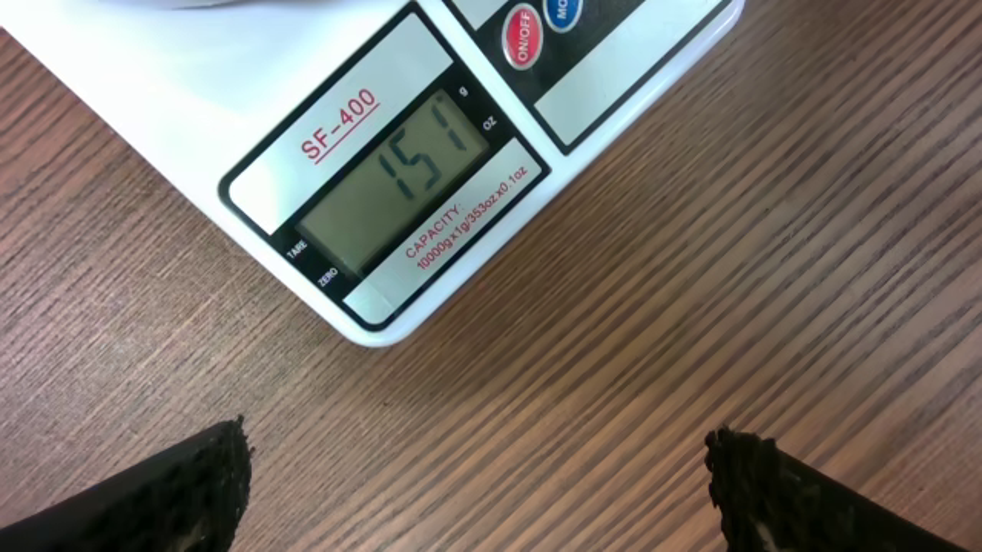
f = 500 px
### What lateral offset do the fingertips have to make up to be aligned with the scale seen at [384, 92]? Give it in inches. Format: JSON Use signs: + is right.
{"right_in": -1.0}

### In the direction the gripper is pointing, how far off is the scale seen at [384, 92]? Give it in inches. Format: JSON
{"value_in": 2.4}

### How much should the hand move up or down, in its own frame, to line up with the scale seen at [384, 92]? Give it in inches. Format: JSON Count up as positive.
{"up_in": 2.3}

